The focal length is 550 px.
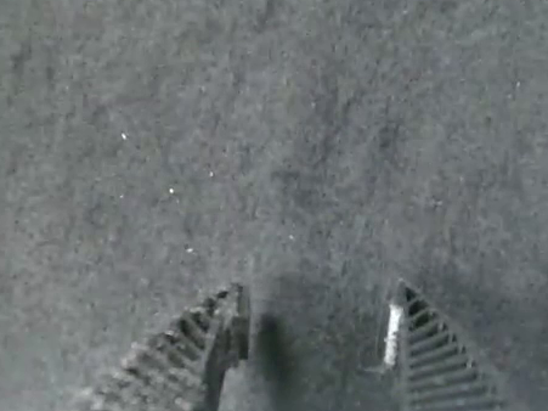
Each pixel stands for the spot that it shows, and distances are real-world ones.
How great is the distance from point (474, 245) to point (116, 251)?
0.098 meters

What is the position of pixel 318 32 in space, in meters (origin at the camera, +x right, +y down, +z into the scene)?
(0.013, -0.049, 0.155)

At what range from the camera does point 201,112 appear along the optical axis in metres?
0.158

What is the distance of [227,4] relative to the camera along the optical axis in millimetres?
159

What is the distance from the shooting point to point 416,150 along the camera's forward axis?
14.8 cm

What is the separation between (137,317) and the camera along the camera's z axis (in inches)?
6.11

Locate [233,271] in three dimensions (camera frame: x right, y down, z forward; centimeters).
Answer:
(-1.1, 1.8, 15.1)

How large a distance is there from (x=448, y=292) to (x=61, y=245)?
107mm

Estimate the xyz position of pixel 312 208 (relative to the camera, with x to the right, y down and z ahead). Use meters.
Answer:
(0.011, 0.001, 0.150)

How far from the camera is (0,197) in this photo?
0.163 m

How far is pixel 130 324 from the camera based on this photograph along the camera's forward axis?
0.155m

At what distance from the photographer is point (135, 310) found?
155 millimetres

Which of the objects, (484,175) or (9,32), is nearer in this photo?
(484,175)

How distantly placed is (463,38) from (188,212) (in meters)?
0.089

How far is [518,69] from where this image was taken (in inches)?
5.74

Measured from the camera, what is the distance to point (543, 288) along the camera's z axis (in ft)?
0.455

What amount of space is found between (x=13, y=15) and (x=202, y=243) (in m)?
0.089

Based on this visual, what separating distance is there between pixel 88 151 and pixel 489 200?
0.367 feet

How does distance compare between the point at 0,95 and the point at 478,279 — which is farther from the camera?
the point at 0,95

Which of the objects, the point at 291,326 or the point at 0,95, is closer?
the point at 291,326

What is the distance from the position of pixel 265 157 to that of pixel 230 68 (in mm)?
28
